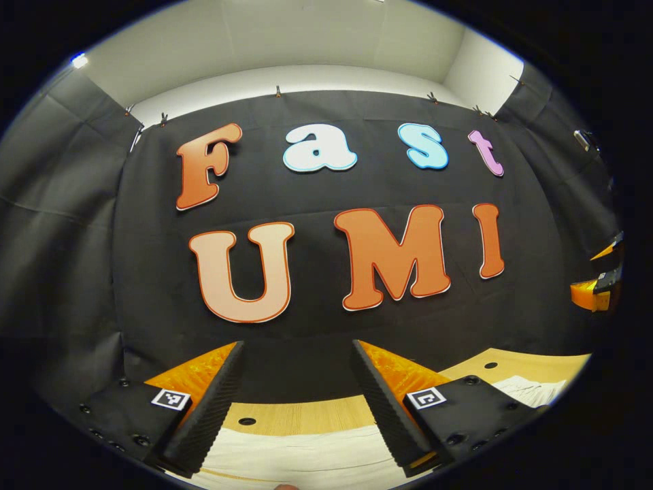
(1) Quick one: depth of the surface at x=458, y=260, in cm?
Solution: Approx. 68.6 cm
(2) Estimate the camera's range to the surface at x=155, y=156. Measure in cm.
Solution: Approx. 61.6 cm
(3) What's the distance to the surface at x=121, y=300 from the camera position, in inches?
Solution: Approx. 20.0 in
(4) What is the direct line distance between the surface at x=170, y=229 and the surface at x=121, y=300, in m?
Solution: Approx. 0.385 m
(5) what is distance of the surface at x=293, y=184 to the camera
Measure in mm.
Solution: Approx. 639 mm
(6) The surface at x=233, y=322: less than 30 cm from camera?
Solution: No
